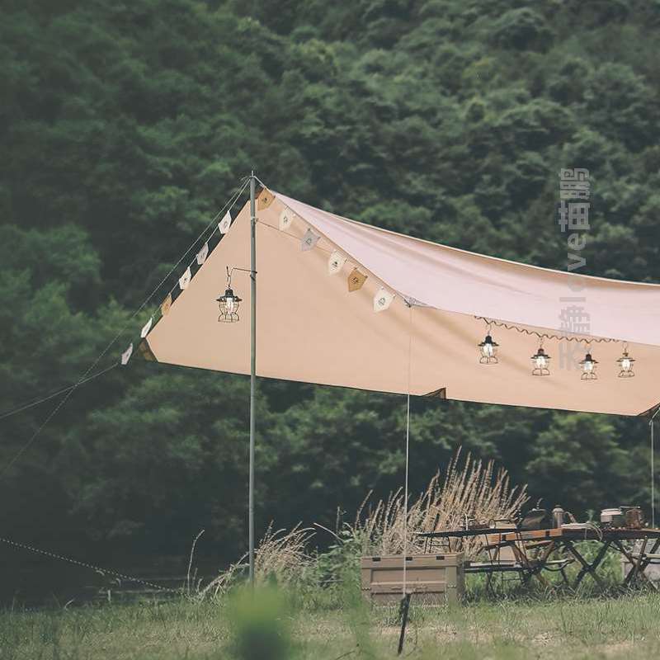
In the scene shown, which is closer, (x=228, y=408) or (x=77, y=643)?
(x=77, y=643)

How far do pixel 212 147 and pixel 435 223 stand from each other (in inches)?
146

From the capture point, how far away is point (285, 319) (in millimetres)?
12828

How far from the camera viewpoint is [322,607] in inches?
460

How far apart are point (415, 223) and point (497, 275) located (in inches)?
854

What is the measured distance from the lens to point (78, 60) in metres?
32.5

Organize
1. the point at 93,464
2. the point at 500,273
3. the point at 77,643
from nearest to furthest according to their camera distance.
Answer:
the point at 77,643 → the point at 500,273 → the point at 93,464

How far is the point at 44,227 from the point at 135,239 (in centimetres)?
170

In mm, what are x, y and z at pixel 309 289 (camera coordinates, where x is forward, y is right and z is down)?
(12195, -114, -225)

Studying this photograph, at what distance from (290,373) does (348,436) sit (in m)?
15.9

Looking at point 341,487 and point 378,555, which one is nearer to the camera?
point 378,555

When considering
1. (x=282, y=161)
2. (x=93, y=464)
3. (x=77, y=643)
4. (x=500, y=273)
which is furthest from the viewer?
(x=282, y=161)

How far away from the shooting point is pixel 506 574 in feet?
53.4

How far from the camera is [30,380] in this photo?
89.7ft

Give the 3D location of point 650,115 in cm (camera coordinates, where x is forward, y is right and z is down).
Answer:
(3541, 523, -351)

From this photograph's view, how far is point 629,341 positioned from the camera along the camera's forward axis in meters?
10.7

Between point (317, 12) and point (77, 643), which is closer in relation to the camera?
point (77, 643)

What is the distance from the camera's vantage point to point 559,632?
8820 mm

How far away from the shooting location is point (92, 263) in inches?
1176

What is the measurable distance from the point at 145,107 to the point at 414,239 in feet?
71.6

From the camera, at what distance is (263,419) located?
98.0 ft

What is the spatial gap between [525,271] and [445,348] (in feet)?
2.10

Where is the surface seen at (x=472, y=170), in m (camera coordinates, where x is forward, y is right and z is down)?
(35.06, 2.30, -2.58)
